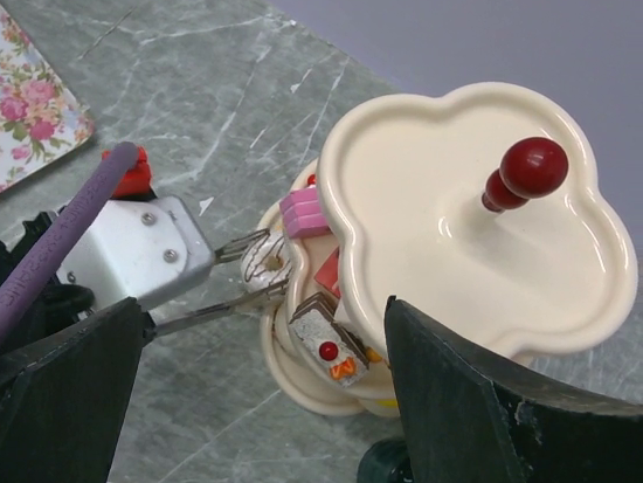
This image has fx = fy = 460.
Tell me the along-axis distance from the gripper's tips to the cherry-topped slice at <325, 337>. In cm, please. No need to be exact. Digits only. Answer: 8
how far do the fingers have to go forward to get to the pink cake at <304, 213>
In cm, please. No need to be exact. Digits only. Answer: 17
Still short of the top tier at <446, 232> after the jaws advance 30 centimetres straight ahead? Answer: no
